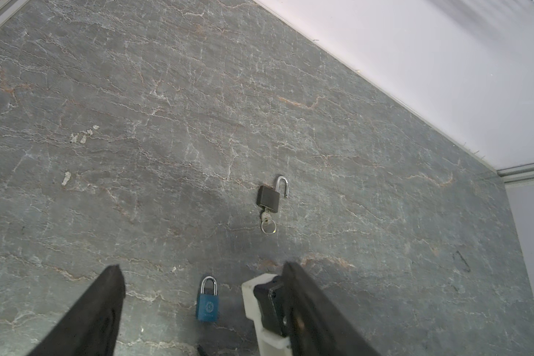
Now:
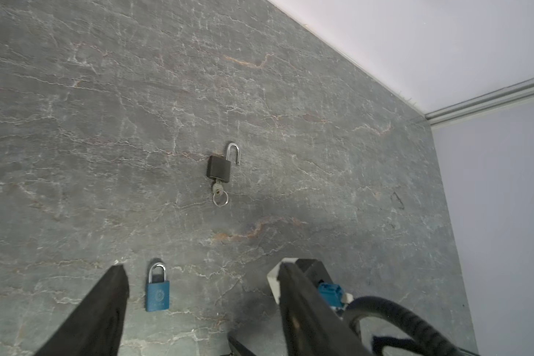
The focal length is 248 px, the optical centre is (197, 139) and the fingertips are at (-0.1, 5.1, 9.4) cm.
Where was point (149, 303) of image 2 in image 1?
[199, 312]
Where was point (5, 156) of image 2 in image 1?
[99, 165]
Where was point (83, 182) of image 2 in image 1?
[153, 194]
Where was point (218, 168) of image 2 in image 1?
[268, 198]
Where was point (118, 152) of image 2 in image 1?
[183, 172]
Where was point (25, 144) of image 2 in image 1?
[114, 157]
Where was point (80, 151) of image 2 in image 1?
[153, 168]
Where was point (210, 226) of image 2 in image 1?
[258, 252]
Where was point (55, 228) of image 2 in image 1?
[129, 230]
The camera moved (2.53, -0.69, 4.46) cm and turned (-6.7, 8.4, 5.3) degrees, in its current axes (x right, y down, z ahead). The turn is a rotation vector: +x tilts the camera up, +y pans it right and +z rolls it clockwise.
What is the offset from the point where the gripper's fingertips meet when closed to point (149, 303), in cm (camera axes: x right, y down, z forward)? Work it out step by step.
Match in image 1: (199, 312)
Lens distortion: small
Corrected for the turn = (199, 312) rotated by (6.7, -8.4, -5.3) degrees = (177, 273)
Shift in y = 273 − 303 = -30 px
Pixels from centre = 273 − 139 = 134 px
Depth = (focal length × move down − pixels from centre × move ahead) ÷ shift = (248 × (-0.69) − 134 × 4.46) ÷ (-30) = (-171.12 − 597.64) ÷ (-30) = -768.76 ÷ (-30) = 25.6 cm
Right of the camera ≈ -5.0 cm
Down from the camera ≈ 15.9 cm
Offset = (right, down, depth) − fingertips = (-5.0, 15.9, 25.6) − (-0.1, 5.1, 9.4) = (-4.9, 10.8, 16.2) cm
Between the fingers? no
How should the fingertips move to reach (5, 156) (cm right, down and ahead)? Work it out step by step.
Match in image 1: (99, 165)
Lens distortion: small
Corrected for the turn = (99, 165) rotated by (6.7, -8.4, -5.3) degrees = (57, 148)
Shift in x = 57 − 5 = 52 px
Pixels from centre = 57 − 197 = -140 px
Depth = (focal length × move right − pixels from centre × move ahead) ÷ shift = (248 × 2.53 − (-140) × 4.46) ÷ 52 = (627.44 − (-624.4)) ÷ 52 = 1251.84 ÷ 52 = 24.1 cm
Right of the camera ≈ -18.8 cm
Down from the camera ≈ 1.5 cm
Offset = (right, down, depth) − fingertips = (-18.8, 1.5, 24.1) − (-0.1, 5.1, 9.4) = (-18.7, -3.6, 14.7) cm
Between the fingers? no
